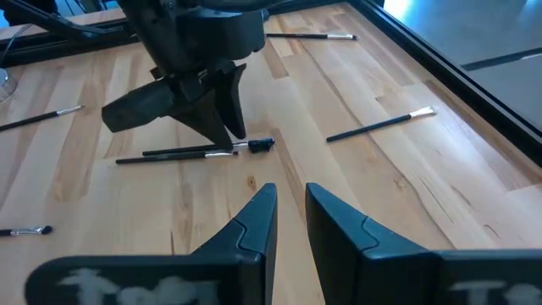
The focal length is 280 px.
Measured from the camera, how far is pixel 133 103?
0.21 meters

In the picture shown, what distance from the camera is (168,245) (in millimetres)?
245

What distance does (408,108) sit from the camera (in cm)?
33.3

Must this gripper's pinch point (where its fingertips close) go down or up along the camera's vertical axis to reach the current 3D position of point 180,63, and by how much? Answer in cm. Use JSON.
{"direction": "up", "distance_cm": 9.3}

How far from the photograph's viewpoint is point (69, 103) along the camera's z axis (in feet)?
1.29

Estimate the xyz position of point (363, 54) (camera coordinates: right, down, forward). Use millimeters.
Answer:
(143, -146, 416)

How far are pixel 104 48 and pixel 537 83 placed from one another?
2.16 meters

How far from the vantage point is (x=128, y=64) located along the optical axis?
45.0cm

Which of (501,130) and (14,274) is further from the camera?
(501,130)

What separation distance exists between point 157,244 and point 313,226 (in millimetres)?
201

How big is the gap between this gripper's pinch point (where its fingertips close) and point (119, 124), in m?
0.17

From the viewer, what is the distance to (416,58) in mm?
397

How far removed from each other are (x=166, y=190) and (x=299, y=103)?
191 millimetres

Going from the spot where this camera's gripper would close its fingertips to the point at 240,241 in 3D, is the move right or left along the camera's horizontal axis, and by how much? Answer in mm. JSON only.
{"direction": "left", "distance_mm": 17}

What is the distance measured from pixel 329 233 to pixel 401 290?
3.3 cm

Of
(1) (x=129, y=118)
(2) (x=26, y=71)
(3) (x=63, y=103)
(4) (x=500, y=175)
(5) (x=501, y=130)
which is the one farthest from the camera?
(2) (x=26, y=71)

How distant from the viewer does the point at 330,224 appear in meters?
0.08

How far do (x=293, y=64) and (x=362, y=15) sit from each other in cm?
19.7

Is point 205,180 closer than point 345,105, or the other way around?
point 205,180

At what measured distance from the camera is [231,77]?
0.28 meters

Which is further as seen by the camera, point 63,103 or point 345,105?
point 63,103

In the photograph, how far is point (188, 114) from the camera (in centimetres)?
25.3

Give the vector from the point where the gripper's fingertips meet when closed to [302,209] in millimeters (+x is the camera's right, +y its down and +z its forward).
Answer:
(21, 36, 148)

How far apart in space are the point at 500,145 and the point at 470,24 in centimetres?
242.2

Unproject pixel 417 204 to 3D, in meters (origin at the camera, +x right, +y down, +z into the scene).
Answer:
(0.136, 0.049, 0.250)

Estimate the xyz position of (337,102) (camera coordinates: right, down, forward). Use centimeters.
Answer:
(8.7, -6.2, 35.1)

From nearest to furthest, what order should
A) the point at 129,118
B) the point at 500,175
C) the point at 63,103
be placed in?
the point at 129,118 → the point at 500,175 → the point at 63,103
